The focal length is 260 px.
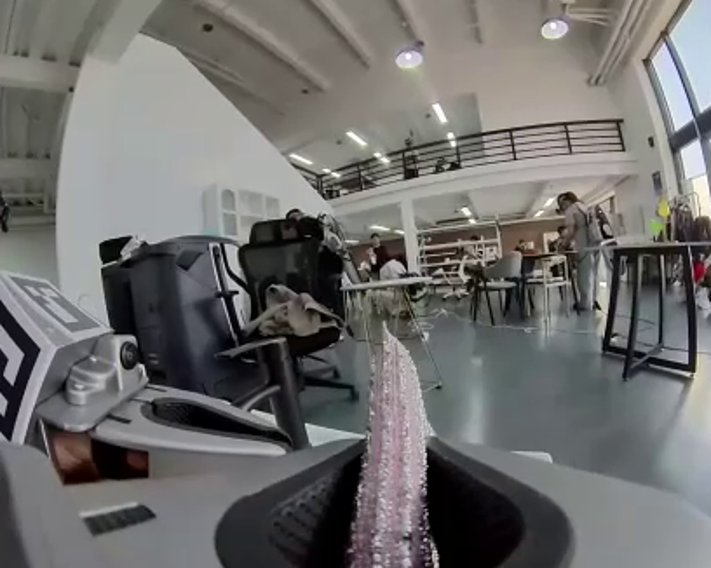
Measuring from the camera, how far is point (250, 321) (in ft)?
5.193

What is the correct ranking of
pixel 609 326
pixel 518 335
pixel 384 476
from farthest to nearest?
pixel 518 335 → pixel 609 326 → pixel 384 476

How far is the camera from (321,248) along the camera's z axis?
176.2 cm

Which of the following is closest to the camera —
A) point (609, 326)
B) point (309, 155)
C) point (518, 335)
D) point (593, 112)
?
point (609, 326)

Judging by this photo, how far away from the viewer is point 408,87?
16.553 ft

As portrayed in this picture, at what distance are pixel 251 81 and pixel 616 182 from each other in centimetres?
810.2

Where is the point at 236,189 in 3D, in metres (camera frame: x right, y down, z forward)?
(-1.402, -1.099, 2.940)

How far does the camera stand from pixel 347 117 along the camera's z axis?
580.8cm

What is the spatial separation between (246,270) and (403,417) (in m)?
1.730

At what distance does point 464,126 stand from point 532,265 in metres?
4.075

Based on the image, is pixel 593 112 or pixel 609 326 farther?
pixel 593 112

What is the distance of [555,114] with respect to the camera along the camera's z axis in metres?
3.989

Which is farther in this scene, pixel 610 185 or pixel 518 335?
pixel 610 185

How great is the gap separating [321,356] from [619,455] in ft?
5.567

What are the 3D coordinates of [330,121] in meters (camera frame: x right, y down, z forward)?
(-0.721, -3.982, 5.993)

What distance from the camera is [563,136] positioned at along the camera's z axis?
13.109ft

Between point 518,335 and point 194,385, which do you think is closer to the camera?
point 194,385

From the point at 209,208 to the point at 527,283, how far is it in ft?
11.686

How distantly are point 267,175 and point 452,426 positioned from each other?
147.30 inches

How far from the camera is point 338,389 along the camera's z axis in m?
1.613

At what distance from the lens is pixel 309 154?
21.153 ft

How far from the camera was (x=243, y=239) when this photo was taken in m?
2.962

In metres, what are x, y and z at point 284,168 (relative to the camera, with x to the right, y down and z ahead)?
(-1.113, -1.772, 3.913)
